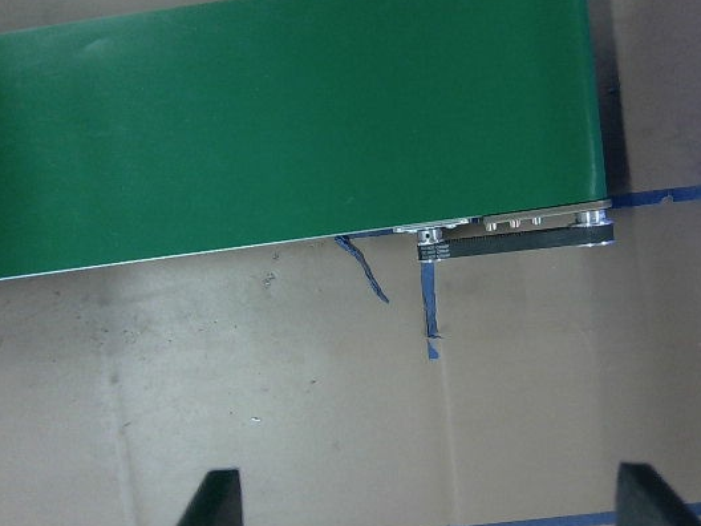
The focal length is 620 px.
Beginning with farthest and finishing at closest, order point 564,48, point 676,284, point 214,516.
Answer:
point 676,284 > point 564,48 > point 214,516

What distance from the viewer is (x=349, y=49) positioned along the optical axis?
0.376 metres

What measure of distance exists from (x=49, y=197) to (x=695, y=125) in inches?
17.39

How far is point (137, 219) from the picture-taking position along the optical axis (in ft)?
1.288

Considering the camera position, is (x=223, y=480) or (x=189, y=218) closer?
(x=223, y=480)

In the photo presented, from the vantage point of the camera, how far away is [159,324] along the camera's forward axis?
0.473 meters

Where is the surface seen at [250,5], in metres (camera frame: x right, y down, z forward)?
(-0.061, -0.156, 0.377)

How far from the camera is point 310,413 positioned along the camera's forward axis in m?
0.473

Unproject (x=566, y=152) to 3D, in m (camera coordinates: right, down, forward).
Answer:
(0.132, -0.068, 0.371)

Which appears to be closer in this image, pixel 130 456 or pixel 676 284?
pixel 676 284

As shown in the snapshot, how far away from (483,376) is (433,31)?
9.78 inches

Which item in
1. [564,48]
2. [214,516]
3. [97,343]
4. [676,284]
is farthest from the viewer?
[97,343]

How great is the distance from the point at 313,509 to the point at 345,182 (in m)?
0.260

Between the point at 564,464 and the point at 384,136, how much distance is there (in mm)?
285

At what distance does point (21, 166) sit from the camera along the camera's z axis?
0.395 metres

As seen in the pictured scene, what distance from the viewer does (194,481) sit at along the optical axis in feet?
1.587

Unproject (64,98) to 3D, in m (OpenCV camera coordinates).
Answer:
(-0.177, -0.102, 0.390)

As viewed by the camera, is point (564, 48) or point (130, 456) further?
point (130, 456)

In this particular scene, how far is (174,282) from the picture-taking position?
469 millimetres

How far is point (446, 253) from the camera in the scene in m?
0.407

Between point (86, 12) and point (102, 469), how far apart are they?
13.48 inches

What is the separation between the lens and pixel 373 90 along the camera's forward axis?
37.7cm
